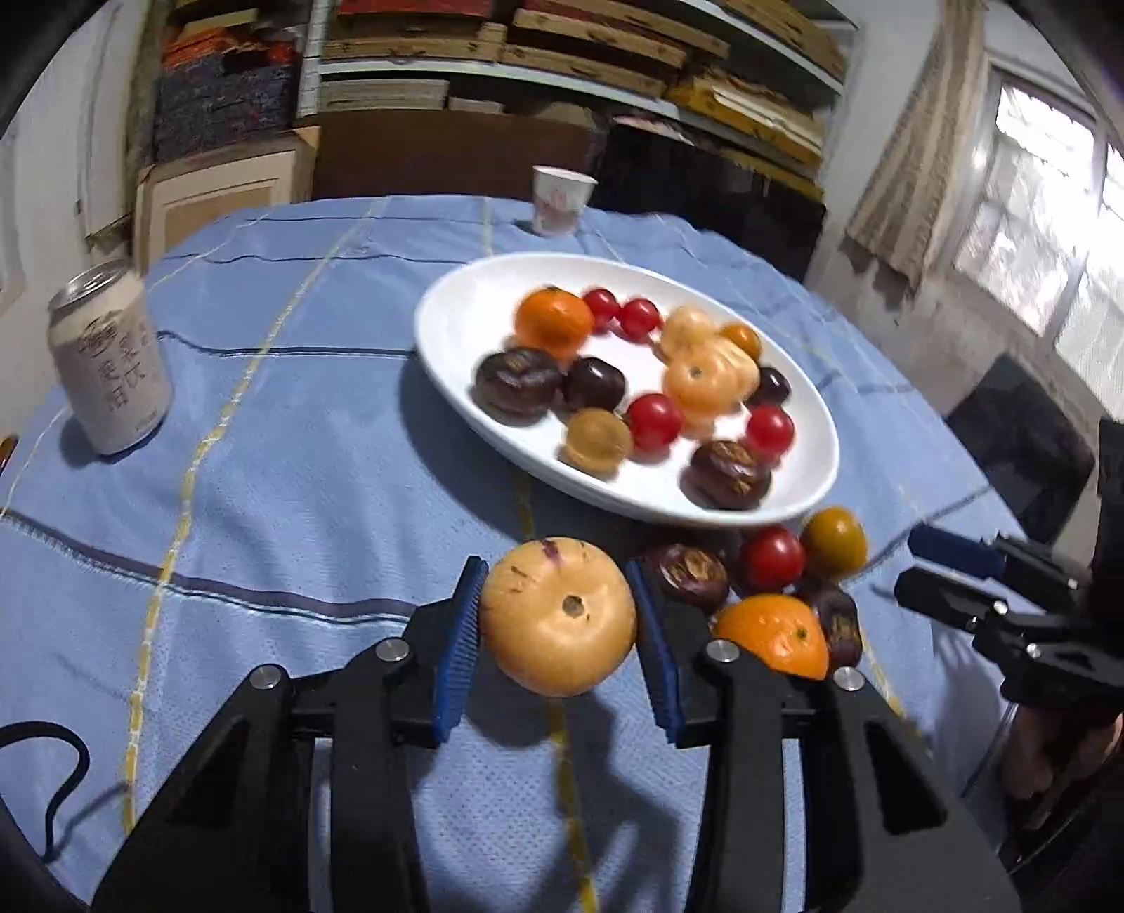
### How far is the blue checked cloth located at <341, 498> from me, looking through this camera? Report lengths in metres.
The camera is 0.16 metres from the blue checked cloth located at <341, 498>.

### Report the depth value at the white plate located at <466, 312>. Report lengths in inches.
I'd say 10 inches.

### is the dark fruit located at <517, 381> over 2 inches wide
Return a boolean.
False

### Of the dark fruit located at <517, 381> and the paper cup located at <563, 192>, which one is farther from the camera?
The paper cup is the more distant one.

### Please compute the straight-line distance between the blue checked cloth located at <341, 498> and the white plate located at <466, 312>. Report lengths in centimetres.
~14 centimetres

